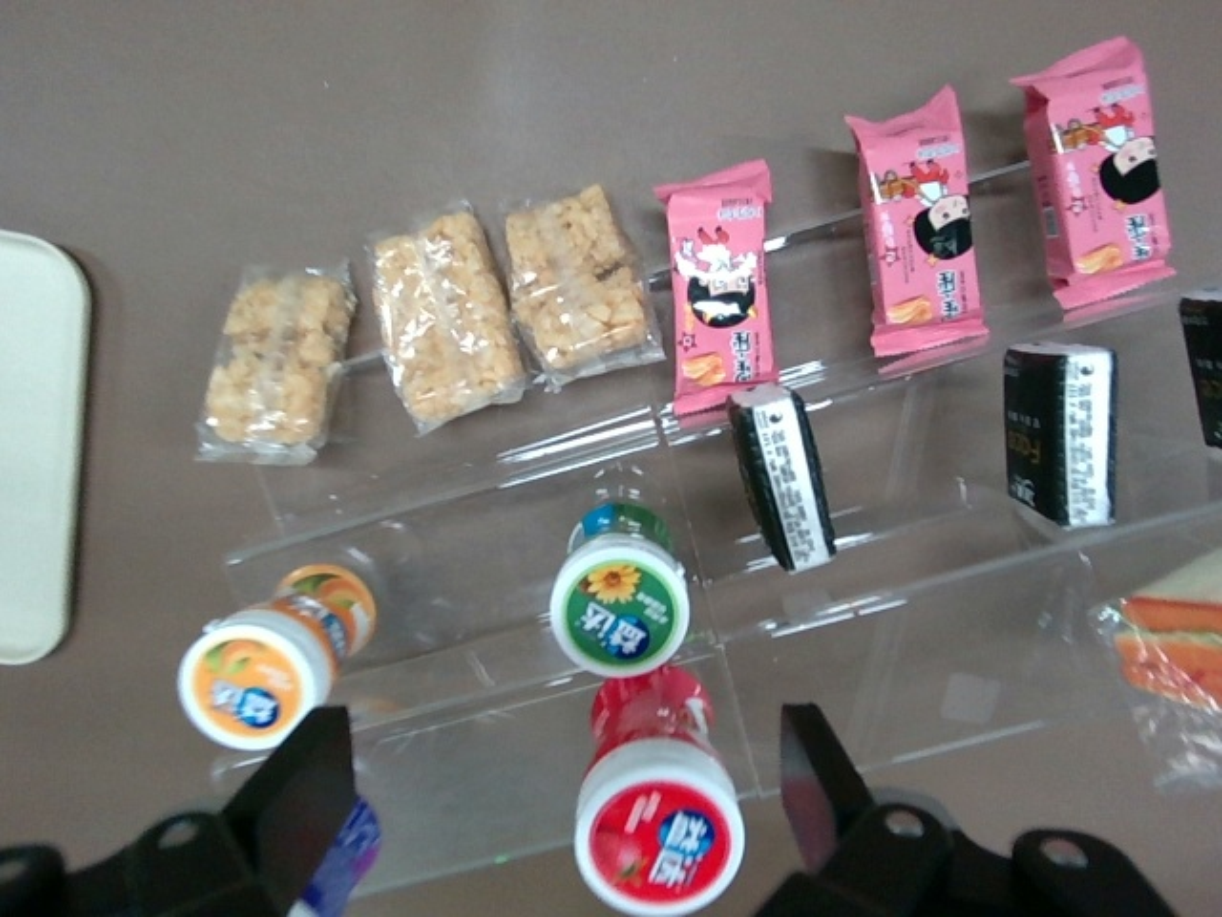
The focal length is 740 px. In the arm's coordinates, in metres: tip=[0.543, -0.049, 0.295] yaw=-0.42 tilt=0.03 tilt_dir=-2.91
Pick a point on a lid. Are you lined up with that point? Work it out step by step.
Lid: pixel (621, 612)
Spot straight below the gripper: (605, 546)
Offset right in the picture ≈ 0.006 m
Offset up in the picture ≈ -0.025 m
Picture right, in the arm's axes = (cos(yaw), sin(yaw)) = (cos(-0.42), sin(-0.42)) = (0.913, -0.408)
Picture up, in the arm's axes = (-sin(yaw), cos(yaw)) = (0.408, 0.913)
Move = offset right * picture right + offset up * picture up = 0.006 * (0.913, -0.408) + (-0.025) * (0.408, 0.913) = (-0.005, -0.025) m
Target = tip + move = (0.543, -0.049) + (-0.005, -0.025) = (0.538, -0.074) m
Length of the move = sqrt((-0.005)^2 + (-0.025)^2) = 0.025 m
Lined up (within 0.02 m)? 0.025 >= 0.02, so no
